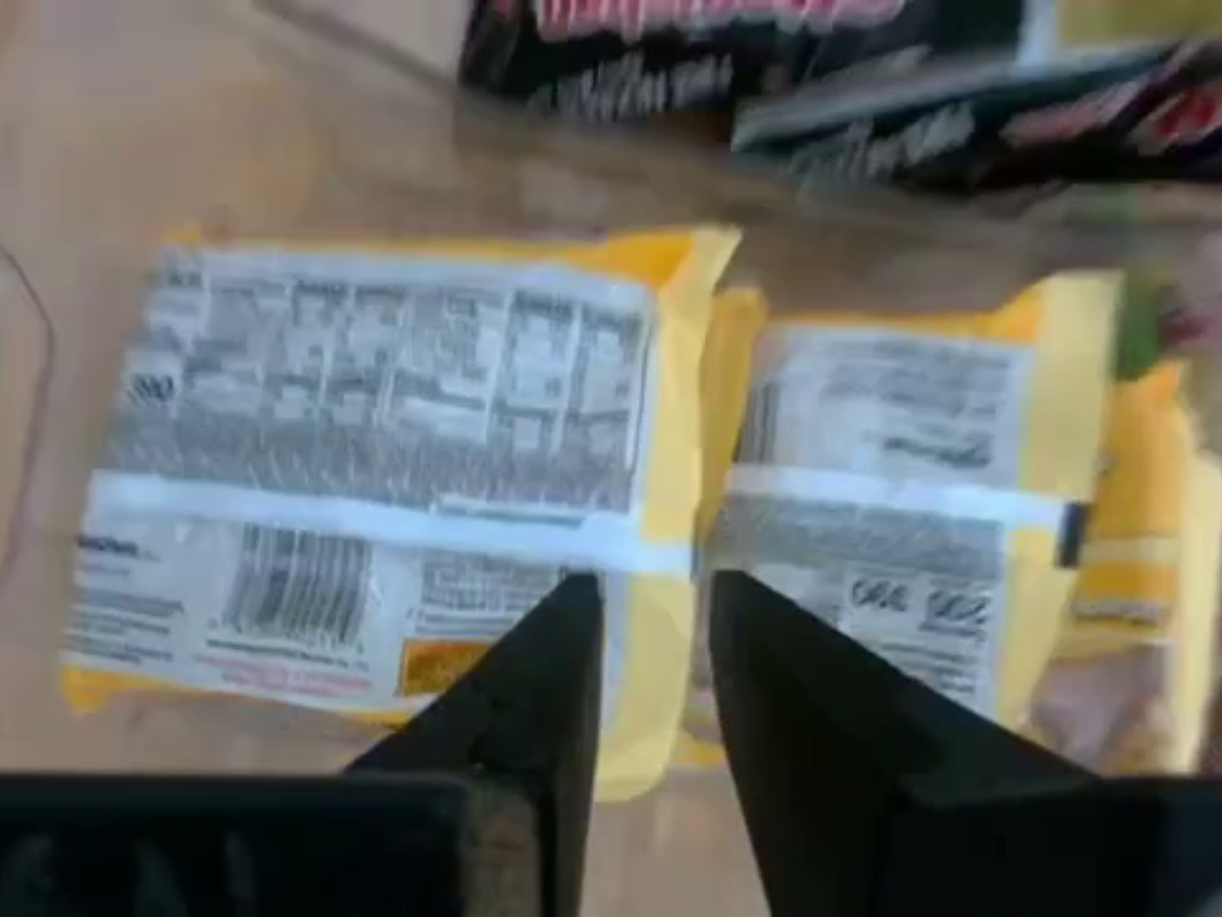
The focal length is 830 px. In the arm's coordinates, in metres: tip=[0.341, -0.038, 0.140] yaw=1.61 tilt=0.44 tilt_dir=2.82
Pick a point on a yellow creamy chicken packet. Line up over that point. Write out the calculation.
Yellow creamy chicken packet: at (910, 487)
Spot straight below the gripper: (526, 545)
Error right in the picture ≈ 0.082 m
Error up in the picture ≈ 0.017 m
Picture right, in the arm's axes = (cos(yaw), sin(yaw)) = (cos(1.61), sin(1.61)) = (-0.039, 0.999)
Picture up, in the arm's axes = (-sin(yaw), cos(yaw)) = (-0.999, -0.039)
Move = error right × picture right + error up × picture up = 0.082 × (-0.039, 0.999) + 0.017 × (-0.999, -0.039) = (-0.020, 0.081) m
New position = tip + move = (0.341, -0.038) + (-0.020, 0.081) = (0.321, 0.043) m
Length of the move = √((-0.020)² + 0.081²) = 0.083 m
Lined up before the move (within 0.02 m)? 0.083 ≥ 0.02, so no
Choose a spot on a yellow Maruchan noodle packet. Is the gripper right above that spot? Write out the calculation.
Yellow Maruchan noodle packet: at (406, 429)
Spot straight below the gripper: (526, 545)
Error right in the picture ≈ -0.035 m
Error up in the picture ≈ 0.029 m
Picture right, in the arm's axes = (cos(yaw), sin(yaw)) = (cos(1.61), sin(1.61)) = (-0.039, 0.999)
Picture up, in the arm's axes = (-sin(yaw), cos(yaw)) = (-0.999, -0.039)
Move = error right × picture right + error up × picture up = -0.035 × (-0.039, 0.999) + 0.029 × (-0.999, -0.039) = (-0.028, -0.036) m
New position = tip + move = (0.341, -0.038) + (-0.028, -0.036) = (0.313, -0.074) m
Length of the move = √((-0.028)² + (-0.036)²) = 0.046 m
Lined up (within 0.02 m)? 0.046 ≥ 0.02, so no
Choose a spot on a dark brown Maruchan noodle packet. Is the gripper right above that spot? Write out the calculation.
Dark brown Maruchan noodle packet: at (1131, 98)
Spot straight below the gripper: (526, 545)
Error right in the picture ≈ 0.130 m
Error up in the picture ≈ 0.107 m
Picture right, in the arm's axes = (cos(yaw), sin(yaw)) = (cos(1.61), sin(1.61)) = (-0.039, 0.999)
Picture up, in the arm's axes = (-sin(yaw), cos(yaw)) = (-0.999, -0.039)
Move = error right × picture right + error up × picture up = 0.130 × (-0.039, 0.999) + 0.107 × (-0.999, -0.039) = (-0.112, 0.126) m
New position = tip + move = (0.341, -0.038) + (-0.112, 0.126) = (0.229, 0.088) m
Length of the move = √((-0.112)² + 0.126²) = 0.169 m
Lined up (within 0.02 m)? 0.169 ≥ 0.02, so no
